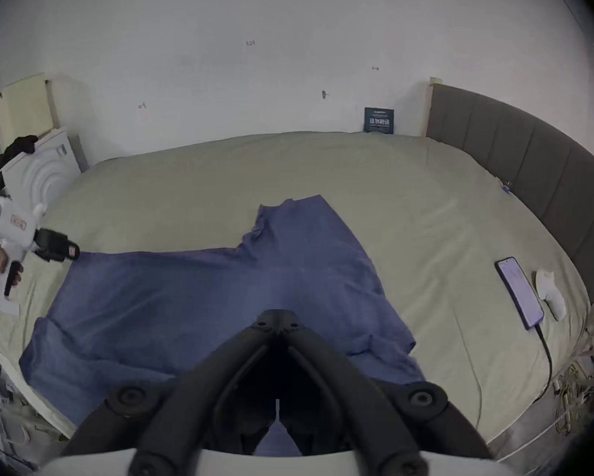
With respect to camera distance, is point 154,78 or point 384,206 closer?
point 384,206

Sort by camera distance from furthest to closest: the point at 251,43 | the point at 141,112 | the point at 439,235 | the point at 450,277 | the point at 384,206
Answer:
the point at 141,112 → the point at 251,43 → the point at 384,206 → the point at 439,235 → the point at 450,277

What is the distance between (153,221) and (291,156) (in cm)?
47.3

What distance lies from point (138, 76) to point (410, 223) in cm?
135.1

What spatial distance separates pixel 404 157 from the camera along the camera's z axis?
661 mm

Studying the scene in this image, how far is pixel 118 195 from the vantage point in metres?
0.523

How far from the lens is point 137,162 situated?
771 mm

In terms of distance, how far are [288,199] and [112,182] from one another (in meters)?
0.762

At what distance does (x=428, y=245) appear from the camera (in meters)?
0.356

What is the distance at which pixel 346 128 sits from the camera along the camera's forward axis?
3.234ft

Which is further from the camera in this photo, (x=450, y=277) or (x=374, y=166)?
(x=374, y=166)

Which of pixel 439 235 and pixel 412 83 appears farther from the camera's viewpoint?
pixel 412 83

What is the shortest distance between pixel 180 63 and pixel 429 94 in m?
1.307

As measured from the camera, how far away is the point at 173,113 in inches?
32.78

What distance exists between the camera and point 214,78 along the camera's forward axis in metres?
0.754

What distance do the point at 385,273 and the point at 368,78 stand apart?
1000 mm

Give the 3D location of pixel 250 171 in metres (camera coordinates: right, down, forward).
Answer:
(-0.138, -0.197, 0.589)

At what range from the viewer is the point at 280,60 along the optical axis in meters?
0.734

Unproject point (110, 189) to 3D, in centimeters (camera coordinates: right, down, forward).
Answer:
(-69.5, -16.6, 56.1)

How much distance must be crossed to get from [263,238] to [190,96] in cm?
94.6

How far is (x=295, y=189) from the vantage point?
504 mm

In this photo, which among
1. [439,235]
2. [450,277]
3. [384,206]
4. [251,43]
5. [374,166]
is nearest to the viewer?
[450,277]

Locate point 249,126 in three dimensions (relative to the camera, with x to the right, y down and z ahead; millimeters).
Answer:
(-233, -560, 941)
